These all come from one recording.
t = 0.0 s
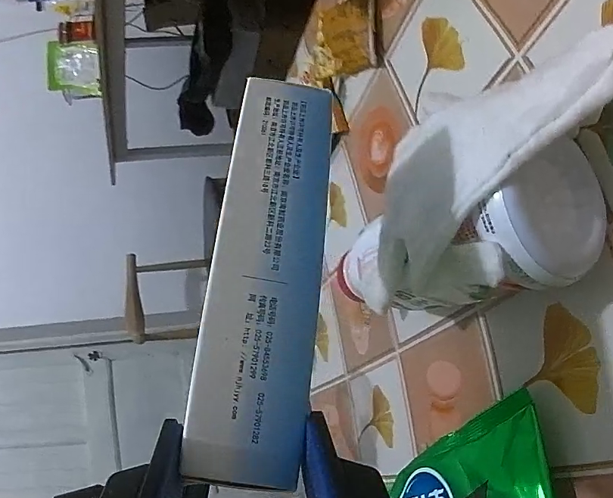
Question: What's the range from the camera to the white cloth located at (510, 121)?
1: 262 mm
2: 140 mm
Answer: 2

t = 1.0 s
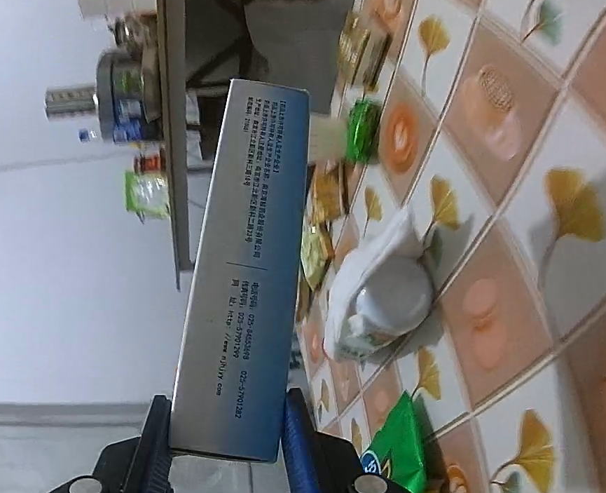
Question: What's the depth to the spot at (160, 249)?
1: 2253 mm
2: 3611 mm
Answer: 1

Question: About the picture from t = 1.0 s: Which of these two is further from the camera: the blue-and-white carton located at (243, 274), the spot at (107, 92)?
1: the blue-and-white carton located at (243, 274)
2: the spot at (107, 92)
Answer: 2

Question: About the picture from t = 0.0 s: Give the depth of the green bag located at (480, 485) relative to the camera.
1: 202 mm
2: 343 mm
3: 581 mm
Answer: 1

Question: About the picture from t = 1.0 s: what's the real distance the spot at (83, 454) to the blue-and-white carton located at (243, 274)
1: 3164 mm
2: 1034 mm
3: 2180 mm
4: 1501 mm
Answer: 3

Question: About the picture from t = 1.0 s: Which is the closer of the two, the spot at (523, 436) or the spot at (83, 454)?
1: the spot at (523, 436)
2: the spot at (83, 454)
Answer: 1

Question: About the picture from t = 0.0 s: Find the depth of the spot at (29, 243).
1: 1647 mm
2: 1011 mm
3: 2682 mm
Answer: 1

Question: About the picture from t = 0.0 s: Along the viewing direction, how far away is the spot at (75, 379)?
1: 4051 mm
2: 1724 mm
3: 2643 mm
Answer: 2

